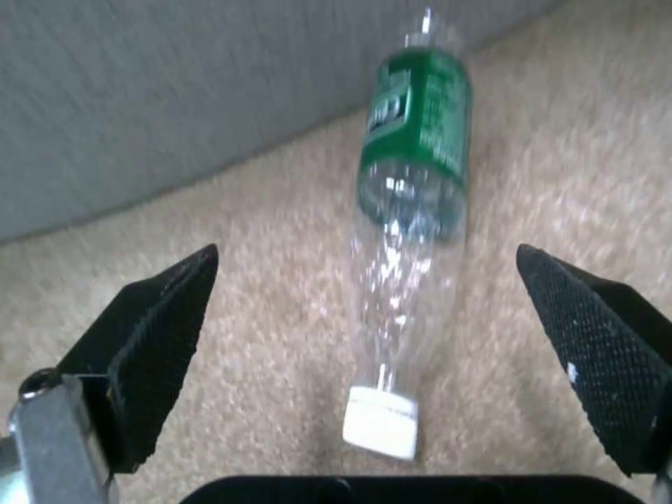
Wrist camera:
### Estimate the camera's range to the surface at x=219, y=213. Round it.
24 cm

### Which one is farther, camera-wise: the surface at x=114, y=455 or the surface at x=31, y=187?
The surface at x=31, y=187

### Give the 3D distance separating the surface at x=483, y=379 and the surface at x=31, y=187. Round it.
28 cm

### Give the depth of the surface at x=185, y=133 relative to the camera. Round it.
22 cm

